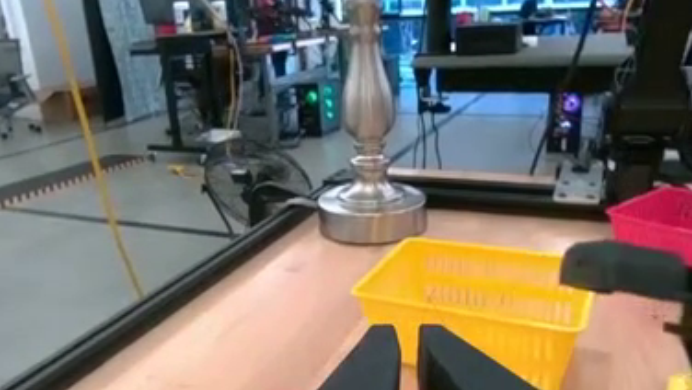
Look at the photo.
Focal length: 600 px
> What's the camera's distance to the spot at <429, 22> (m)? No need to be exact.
1.19 meters.
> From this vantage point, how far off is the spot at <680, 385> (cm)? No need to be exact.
38 centimeters.
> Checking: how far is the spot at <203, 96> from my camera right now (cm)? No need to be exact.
442 centimeters.
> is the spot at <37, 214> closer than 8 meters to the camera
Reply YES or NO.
YES.
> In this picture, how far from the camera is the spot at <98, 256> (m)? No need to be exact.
2.91 meters.
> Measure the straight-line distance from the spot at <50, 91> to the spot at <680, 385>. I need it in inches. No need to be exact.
250 inches.
